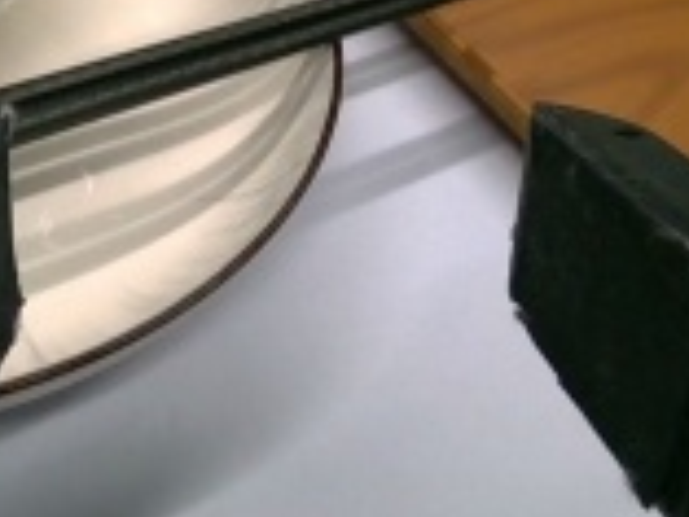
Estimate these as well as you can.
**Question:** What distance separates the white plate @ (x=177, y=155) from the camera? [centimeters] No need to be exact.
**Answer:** roughly 20 centimeters

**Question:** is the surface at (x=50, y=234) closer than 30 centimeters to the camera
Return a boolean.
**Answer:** true

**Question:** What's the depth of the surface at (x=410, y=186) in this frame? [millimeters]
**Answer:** roughly 216 millimeters

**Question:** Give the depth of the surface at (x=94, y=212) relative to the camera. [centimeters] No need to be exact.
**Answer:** roughly 19 centimeters

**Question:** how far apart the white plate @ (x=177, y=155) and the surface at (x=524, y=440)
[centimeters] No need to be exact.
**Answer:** roughly 9 centimeters

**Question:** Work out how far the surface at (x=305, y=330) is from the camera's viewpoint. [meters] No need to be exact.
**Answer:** roughly 0.19 meters

